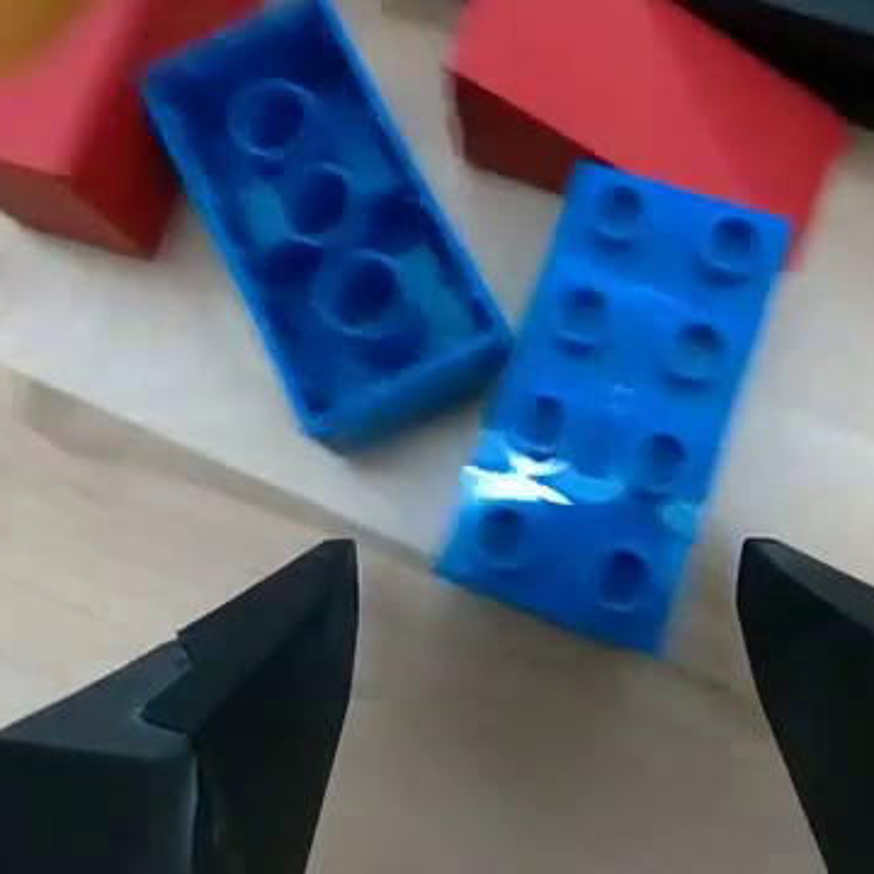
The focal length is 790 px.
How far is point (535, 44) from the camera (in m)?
0.118
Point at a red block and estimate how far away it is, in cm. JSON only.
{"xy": [600, 81], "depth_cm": 12.0}
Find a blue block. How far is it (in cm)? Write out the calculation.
Pixel: (379, 326)
Endpoints: (231, 270), (420, 177)
Size in pixels = √((420 − 231)² + (270 − 177)²) = 211 px
Actual size ≈ 3.1 cm
Distance from the camera = focal length × actual size / size in pixels = 790 × 3.1 / 211 = 11.6 cm
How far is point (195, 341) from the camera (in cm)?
13.6
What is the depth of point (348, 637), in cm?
9.9
